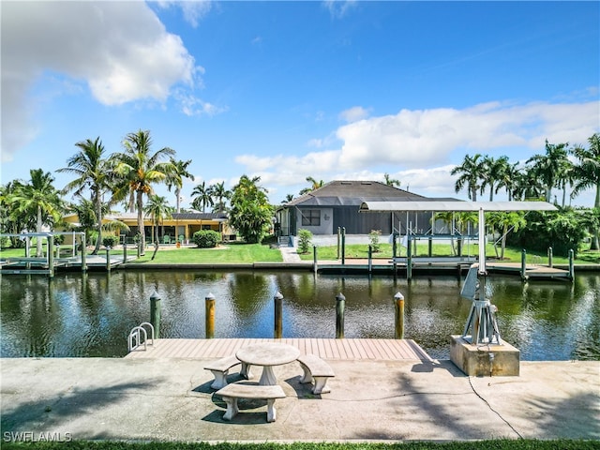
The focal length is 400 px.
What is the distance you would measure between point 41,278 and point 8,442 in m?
20.6

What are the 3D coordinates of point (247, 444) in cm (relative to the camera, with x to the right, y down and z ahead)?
(-60, 249, 448)

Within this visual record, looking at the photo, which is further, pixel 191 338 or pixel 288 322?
pixel 288 322

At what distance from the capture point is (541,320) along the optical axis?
12820mm

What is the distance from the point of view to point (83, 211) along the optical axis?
36281 millimetres

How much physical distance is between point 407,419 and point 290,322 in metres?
7.41

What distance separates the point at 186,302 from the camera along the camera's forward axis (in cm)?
1546

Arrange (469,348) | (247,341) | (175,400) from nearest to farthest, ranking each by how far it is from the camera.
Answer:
(175,400) → (469,348) → (247,341)

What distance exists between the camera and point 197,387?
20.8ft

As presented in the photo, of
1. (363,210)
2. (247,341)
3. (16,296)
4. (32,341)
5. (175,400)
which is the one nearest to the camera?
(175,400)

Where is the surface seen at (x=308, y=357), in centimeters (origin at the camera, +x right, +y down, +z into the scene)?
(15, 228, 682)

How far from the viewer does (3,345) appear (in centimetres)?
1027

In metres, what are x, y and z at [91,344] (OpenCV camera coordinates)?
(-5.41, 3.10, 10.28)

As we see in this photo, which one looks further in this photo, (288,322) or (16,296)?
(16,296)

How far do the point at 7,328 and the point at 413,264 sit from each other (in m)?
19.0

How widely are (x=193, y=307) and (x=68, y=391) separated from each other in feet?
27.4

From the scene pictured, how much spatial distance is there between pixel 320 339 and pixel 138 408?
449 centimetres

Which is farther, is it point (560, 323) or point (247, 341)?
point (560, 323)

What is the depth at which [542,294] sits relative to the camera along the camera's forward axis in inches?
676

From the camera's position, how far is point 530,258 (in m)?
27.0

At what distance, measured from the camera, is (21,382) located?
21.3ft

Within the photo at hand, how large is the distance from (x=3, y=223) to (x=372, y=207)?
3933cm

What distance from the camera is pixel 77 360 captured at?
7.59 meters
